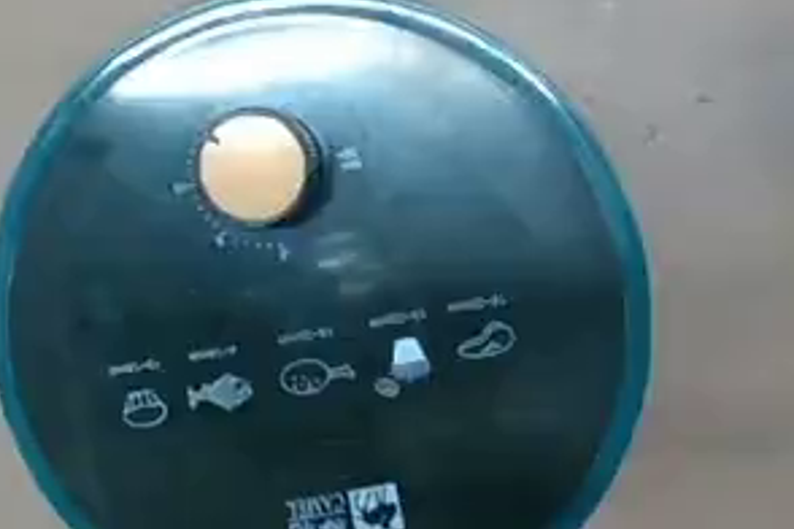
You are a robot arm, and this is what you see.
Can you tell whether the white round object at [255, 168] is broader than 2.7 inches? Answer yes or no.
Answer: no
